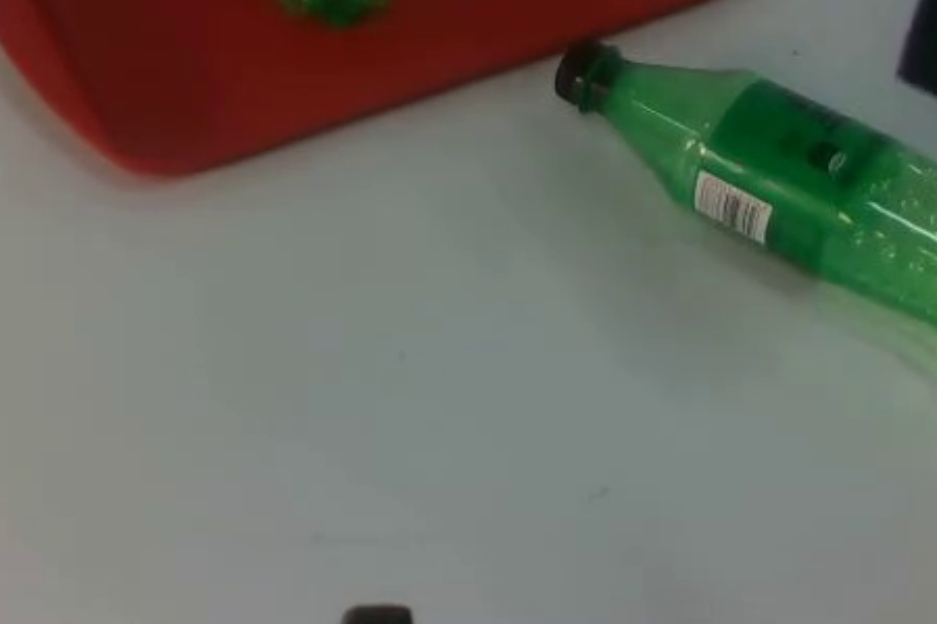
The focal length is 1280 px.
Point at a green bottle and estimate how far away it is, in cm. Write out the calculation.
Pixel: (787, 172)
Endpoints: (796, 264), (866, 126)
Size in pixels = sqrt((866 - 796)^2 + (264 - 126)^2) = 155 px
Real size ≈ 5.9 cm
Distance from the camera = focal length * real size / size in pixels = 1280 * 5.9 / 155 = 48.7 cm
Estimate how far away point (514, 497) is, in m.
0.463
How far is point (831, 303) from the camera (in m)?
0.520
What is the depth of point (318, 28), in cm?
63.1
